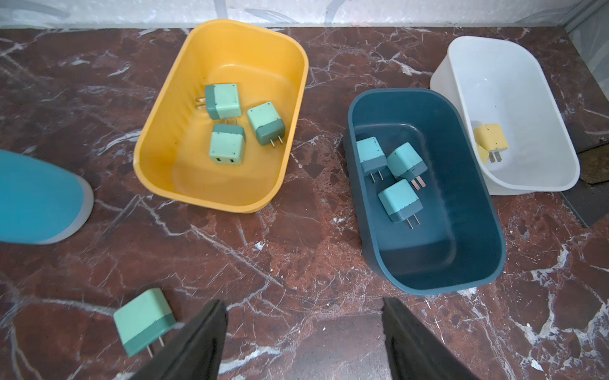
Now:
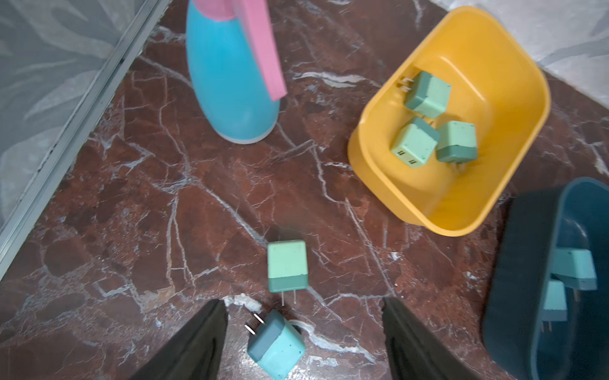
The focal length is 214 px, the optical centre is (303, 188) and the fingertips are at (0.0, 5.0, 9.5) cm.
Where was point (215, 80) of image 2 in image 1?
out of view
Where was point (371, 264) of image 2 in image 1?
[240, 267]
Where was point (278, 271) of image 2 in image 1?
[129, 333]
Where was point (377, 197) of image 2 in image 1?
[214, 208]
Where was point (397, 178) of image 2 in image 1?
[236, 178]
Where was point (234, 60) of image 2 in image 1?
out of view
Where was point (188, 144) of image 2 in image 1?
[9, 270]
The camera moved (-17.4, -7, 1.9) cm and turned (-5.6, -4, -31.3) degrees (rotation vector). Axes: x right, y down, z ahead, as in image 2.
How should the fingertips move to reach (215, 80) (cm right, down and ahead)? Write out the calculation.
Same point in image 1: out of view, so can't triangulate
Depth ≈ 15.9 cm
Right of the camera ≈ -6.5 cm
Down from the camera ≈ -7.6 cm
From the fingertips = (right, down, depth) − fingertips = (-6.5, -7.6, 15.9) − (0.0, 5.0, 9.5) = (-6.5, -12.6, 6.4) cm
Is that point where the fingertips would close? no
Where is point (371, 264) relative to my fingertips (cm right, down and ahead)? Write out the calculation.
Same point in image 1: (240, 267)
Lens distortion: small
Without the rotation = (240, 267) rotated by (5.6, 4, 31.3) degrees = (232, 206)
Shift in x = 232 − 371 = -139 px
Pixels from centre = 232 − 303 = -71 px
Depth = (focal length × move right − pixels from centre × move ahead) / shift = (214 × (-17.4) − (-71) × 1.9) / (-139) = (-3723.6 − (-134.9)) / (-139) = -3588.7 / (-139) = 25.8 cm
Right of the camera ≈ 8.3 cm
Down from the camera ≈ 8.6 cm
From the fingertips = (right, down, depth) − fingertips = (8.3, 8.6, 25.8) − (0.0, 5.0, 9.5) = (8.3, 3.6, 16.3) cm
Is that point where the fingertips would close? no
